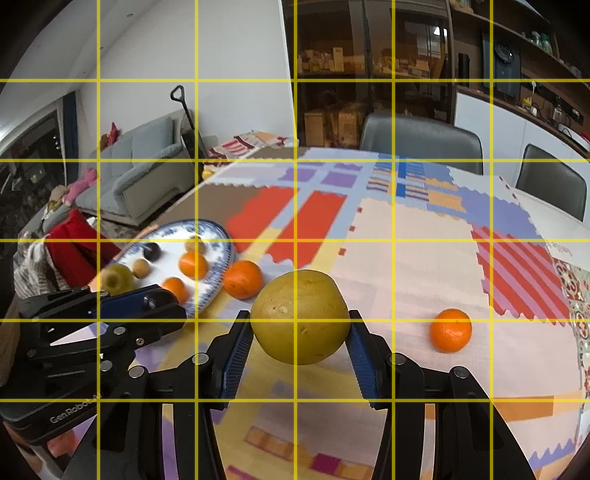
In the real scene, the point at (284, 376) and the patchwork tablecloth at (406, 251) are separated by 7.9 inches, point to point.
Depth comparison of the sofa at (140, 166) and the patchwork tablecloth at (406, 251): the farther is the sofa.
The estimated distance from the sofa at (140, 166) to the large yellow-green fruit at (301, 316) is 74.3 inches.
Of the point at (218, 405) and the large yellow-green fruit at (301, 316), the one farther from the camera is the large yellow-green fruit at (301, 316).
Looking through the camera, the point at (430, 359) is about 6.3 inches away.
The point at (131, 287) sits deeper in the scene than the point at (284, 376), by 2.5 inches.
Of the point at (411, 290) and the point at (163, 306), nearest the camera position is the point at (163, 306).
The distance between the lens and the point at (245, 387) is 6.3 inches.
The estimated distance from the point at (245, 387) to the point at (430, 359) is 6.3 inches.
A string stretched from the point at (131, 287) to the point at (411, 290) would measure 13.0 inches.
